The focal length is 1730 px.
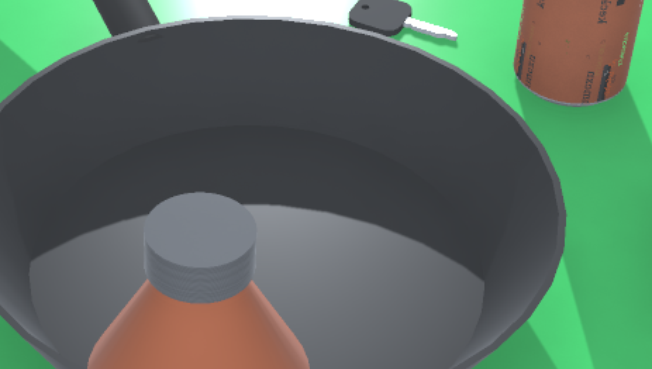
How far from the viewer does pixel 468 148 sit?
74.2cm

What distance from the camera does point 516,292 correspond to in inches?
26.48

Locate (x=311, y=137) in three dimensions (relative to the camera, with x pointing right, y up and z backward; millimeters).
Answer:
(-6, 21, -775)

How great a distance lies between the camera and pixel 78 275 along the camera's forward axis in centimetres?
69.8

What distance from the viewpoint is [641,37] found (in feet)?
2.81

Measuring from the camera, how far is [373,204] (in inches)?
29.20

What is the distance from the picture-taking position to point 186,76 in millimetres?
769

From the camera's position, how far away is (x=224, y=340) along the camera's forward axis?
1.519 ft

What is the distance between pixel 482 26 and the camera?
0.85 meters

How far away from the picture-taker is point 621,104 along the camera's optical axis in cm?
81.2
